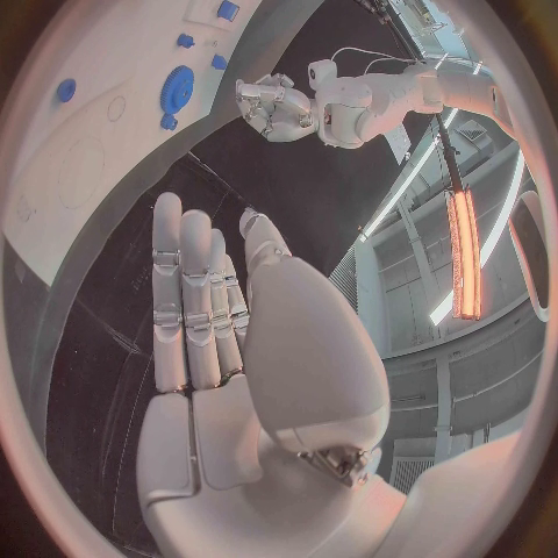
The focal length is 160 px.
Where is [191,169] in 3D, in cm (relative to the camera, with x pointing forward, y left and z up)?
(72.4, 46.3, 48.7)

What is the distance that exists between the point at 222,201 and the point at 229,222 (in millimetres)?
113

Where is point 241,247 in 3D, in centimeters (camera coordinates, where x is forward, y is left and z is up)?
(84.0, 18.1, 13.6)

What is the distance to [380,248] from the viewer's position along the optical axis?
2.737 metres

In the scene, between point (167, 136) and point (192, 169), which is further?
point (192, 169)

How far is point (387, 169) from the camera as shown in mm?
870

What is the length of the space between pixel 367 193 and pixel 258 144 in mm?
794

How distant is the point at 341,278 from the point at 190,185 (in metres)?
1.492

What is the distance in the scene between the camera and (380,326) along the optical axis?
1968 mm

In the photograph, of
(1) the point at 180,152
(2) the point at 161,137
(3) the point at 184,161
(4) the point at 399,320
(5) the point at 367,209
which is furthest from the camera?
(4) the point at 399,320

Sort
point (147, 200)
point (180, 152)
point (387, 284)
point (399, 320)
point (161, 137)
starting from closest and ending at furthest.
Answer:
point (161, 137) → point (180, 152) → point (147, 200) → point (399, 320) → point (387, 284)

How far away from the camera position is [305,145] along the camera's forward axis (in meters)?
0.810

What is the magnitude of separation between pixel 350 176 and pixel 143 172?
3.609 feet

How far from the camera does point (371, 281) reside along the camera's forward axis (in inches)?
84.43

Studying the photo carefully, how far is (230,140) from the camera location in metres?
0.755

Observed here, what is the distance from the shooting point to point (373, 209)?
1.002 meters

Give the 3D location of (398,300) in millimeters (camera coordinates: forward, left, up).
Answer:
(2229, -2156, -313)

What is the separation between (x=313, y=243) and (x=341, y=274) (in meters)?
0.681

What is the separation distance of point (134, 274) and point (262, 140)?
2.853 feet

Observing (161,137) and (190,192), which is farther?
(190,192)

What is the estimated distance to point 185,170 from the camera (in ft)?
2.306

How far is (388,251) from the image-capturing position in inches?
100.77

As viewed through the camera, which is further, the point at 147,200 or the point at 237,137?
the point at 237,137
